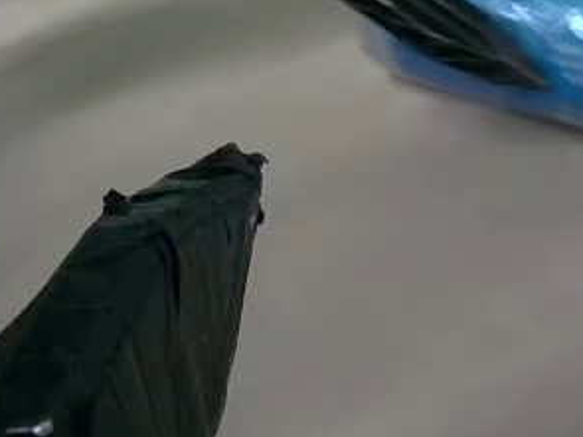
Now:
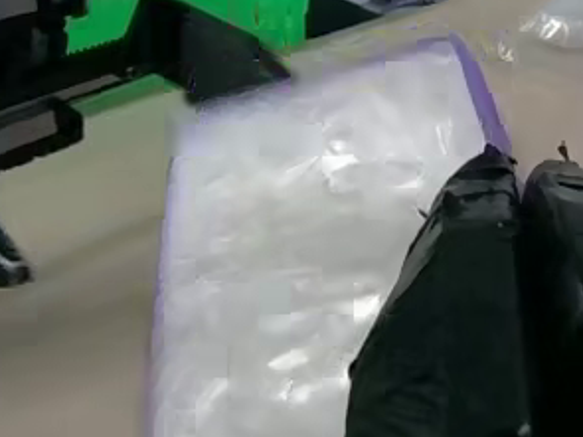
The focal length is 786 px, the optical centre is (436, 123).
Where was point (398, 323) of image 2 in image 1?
on the gripper
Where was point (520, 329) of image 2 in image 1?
on the gripper
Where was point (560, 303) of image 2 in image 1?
on the gripper
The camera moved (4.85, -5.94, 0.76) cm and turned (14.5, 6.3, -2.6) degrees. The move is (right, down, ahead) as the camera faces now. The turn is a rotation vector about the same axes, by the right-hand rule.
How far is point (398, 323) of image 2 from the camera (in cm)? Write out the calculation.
In image 1: it moves with the camera, so can't triangulate
Depth ≈ 6.4 cm
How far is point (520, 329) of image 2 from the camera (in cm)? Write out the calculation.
In image 1: it moves with the camera, so can't triangulate
Depth ≈ 6.1 cm
